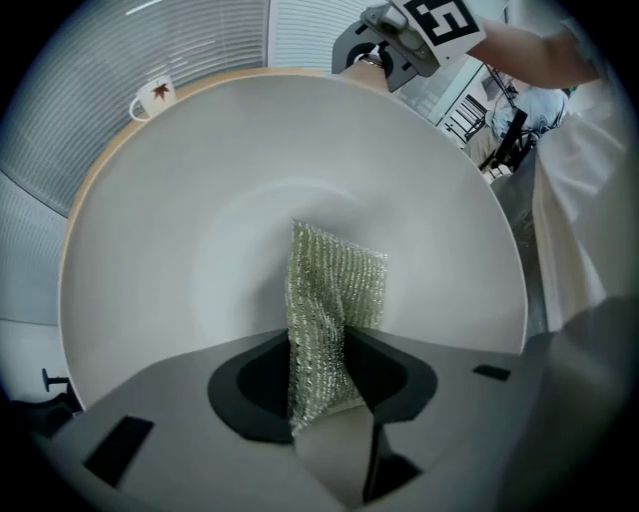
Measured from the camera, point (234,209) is 126 mm away.
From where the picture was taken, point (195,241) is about 111 mm away.
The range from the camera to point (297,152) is 127 mm.
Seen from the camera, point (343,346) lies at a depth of 87 mm.
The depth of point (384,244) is 142 mm.
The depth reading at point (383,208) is 140 mm.
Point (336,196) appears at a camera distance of 142 mm.
